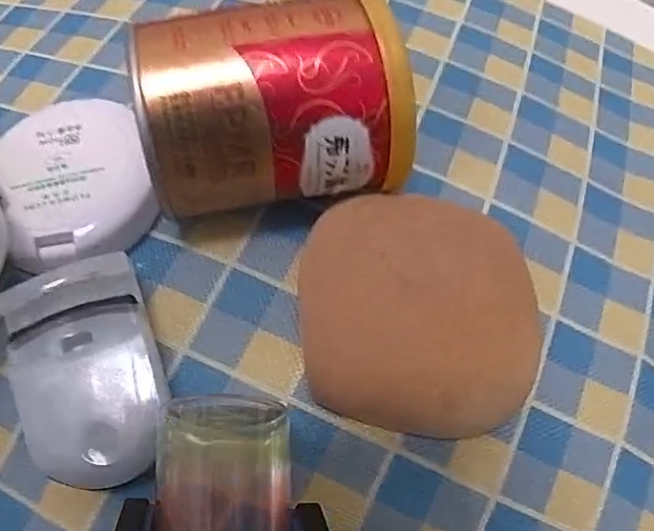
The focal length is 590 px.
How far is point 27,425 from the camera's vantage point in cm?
12.1

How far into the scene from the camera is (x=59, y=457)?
4.67 inches

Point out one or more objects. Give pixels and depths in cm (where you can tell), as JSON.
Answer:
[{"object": "clear bottle", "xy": [222, 502]}, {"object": "white round compact", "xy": [73, 188], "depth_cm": 14.4}, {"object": "tan puff", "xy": [421, 312], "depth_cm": 13.6}]

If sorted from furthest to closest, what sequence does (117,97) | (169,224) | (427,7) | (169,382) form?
1. (427,7)
2. (117,97)
3. (169,224)
4. (169,382)

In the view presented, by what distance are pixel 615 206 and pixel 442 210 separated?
7.1 cm

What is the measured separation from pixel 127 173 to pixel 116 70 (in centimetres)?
6.4

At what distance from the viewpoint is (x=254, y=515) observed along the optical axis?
10.4cm

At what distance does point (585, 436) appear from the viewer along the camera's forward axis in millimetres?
141

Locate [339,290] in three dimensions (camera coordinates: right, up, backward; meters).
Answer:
(0.003, -0.006, -0.138)

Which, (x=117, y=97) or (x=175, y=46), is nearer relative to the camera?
(x=175, y=46)

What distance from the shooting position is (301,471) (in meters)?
0.132

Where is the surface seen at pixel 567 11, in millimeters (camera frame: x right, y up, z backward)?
(107, 112, -224)

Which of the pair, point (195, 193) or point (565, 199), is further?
point (565, 199)

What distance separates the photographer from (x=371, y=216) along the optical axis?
0.482 ft

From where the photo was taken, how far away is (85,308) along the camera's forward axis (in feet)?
0.424

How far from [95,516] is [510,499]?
10.2cm

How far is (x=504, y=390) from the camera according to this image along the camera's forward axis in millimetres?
130

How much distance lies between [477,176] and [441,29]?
0.070m
